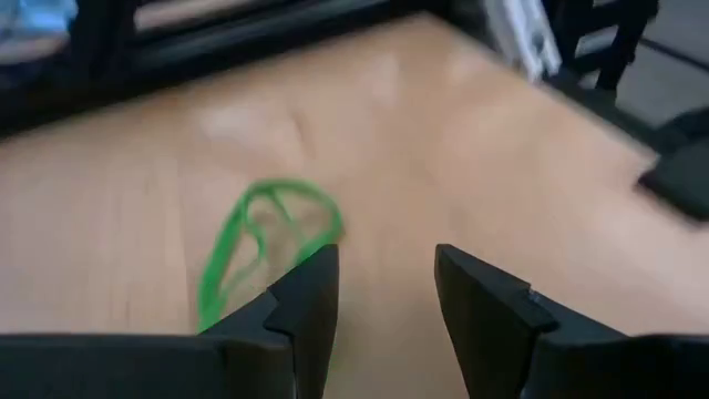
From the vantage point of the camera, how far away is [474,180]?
14.8 cm

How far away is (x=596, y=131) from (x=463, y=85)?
0.069 m

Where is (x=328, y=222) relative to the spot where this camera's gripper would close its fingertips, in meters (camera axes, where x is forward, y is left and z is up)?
(0.033, 0.022, 0.011)

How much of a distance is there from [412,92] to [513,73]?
57 mm

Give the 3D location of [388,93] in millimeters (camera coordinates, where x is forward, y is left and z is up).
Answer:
(199, -17, 60)

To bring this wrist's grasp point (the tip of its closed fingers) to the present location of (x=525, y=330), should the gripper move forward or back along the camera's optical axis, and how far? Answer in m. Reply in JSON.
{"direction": "back", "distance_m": 0.047}

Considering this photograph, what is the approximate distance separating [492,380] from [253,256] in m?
0.093

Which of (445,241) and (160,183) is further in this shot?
(160,183)

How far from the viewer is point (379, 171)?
15.9 centimetres

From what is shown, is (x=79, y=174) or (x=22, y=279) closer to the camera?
(x=22, y=279)

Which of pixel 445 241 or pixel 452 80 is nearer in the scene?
pixel 445 241

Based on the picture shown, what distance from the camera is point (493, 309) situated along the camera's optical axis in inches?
2.92

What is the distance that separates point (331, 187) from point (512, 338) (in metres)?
0.102

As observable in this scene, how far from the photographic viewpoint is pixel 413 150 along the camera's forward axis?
0.165 meters

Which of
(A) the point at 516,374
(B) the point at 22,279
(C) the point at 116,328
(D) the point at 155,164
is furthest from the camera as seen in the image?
(D) the point at 155,164

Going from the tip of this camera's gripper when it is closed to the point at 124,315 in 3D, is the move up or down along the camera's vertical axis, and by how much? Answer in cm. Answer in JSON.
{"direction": "down", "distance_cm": 2.1}

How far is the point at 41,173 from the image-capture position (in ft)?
0.626

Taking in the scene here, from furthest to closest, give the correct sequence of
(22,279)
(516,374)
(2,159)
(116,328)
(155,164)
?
(2,159)
(155,164)
(22,279)
(116,328)
(516,374)

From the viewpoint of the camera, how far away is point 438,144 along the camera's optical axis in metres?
0.165

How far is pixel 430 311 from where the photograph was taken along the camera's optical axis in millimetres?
113

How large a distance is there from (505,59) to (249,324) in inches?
8.00

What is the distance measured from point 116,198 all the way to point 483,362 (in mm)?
172

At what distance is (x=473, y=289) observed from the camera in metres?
0.083

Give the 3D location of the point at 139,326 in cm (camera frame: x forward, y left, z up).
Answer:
(12.2, 7.5, -4.3)

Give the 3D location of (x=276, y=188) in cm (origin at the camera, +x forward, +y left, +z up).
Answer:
(15.8, 3.6, 0.6)

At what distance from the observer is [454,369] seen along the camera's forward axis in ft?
0.330

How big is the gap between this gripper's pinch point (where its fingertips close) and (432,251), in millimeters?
25
